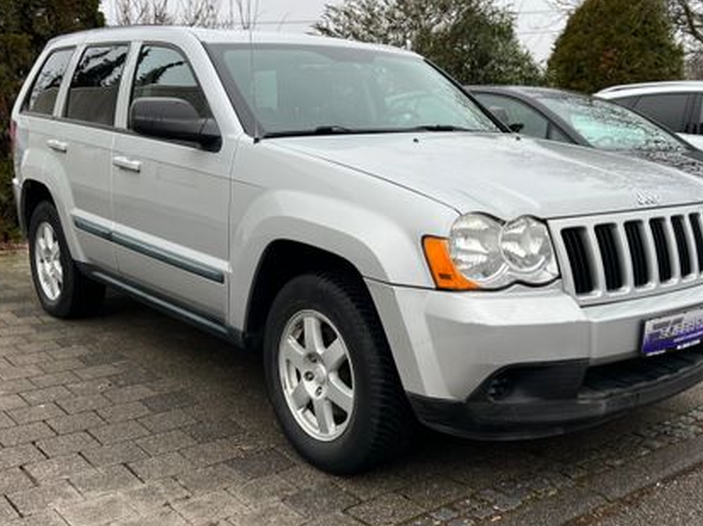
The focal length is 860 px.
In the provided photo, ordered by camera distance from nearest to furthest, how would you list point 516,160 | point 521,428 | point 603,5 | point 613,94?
point 521,428
point 516,160
point 613,94
point 603,5

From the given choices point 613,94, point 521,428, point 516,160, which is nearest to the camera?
point 521,428

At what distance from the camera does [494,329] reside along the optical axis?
2765mm

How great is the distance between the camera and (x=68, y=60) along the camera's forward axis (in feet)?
18.4

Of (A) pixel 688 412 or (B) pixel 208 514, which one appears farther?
(A) pixel 688 412

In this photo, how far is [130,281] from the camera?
4730 mm

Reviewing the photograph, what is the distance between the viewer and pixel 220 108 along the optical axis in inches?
153

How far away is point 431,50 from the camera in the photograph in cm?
1316

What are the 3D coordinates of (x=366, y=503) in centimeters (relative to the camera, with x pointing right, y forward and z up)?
(6, 318, -90)

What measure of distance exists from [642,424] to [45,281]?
4.16 meters

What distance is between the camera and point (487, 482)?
3.36 m

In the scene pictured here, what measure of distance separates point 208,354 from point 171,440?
1.35m

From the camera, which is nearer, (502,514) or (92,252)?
(502,514)

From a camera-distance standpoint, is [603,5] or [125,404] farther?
[603,5]

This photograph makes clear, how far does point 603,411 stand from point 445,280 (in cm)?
73

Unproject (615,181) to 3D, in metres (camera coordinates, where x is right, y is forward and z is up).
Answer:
(1.05, 3.39, 0.32)

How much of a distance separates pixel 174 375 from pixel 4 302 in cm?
253

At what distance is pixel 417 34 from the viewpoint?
1328 cm

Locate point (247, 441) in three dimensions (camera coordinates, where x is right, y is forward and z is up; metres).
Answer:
(-0.46, 3.79, -0.79)

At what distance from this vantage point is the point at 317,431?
3.42 m

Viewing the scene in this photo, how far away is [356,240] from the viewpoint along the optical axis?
305 cm

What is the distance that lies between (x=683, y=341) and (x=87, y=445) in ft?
8.26

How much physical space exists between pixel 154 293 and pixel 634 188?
2.48 meters
